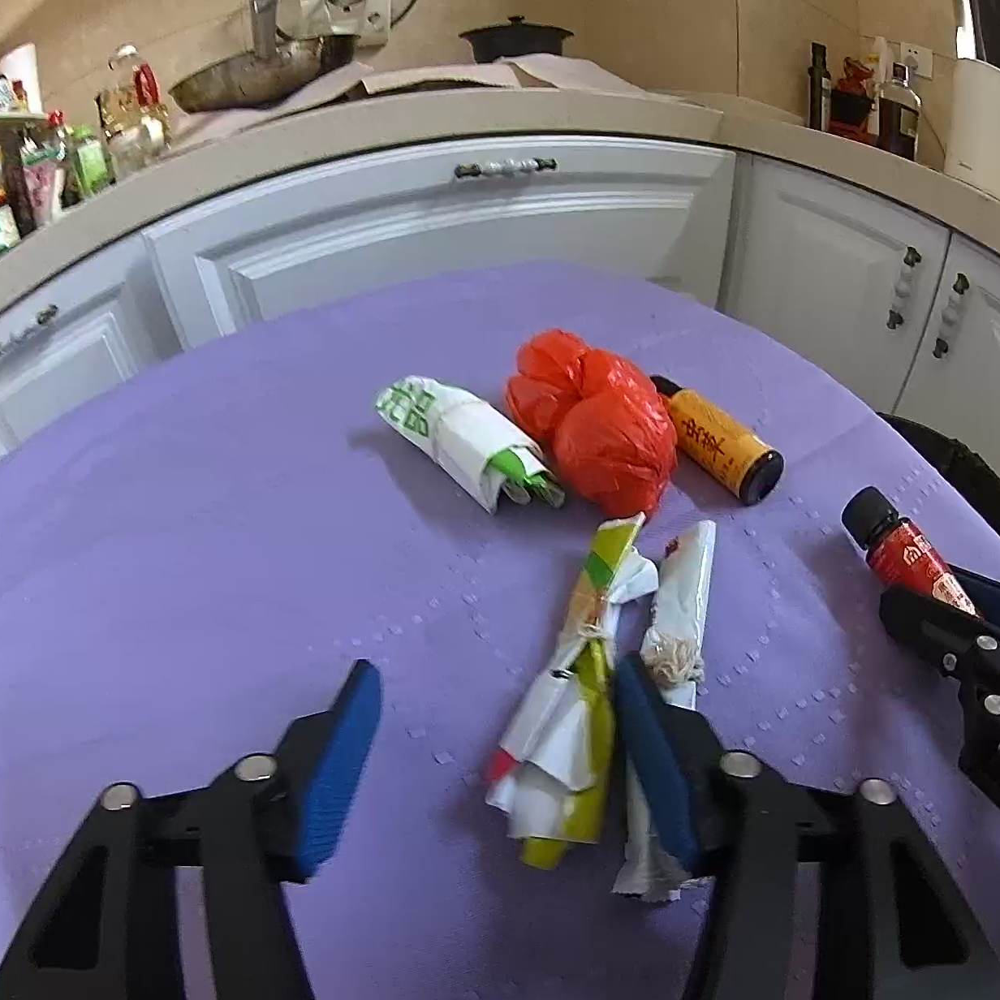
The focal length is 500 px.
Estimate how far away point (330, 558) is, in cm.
16.5
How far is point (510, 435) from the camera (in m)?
0.164
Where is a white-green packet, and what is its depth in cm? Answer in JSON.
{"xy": [491, 459], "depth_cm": 15.8}
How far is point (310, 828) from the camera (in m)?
0.067
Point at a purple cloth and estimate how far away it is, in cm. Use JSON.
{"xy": [171, 576], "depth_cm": 16.3}
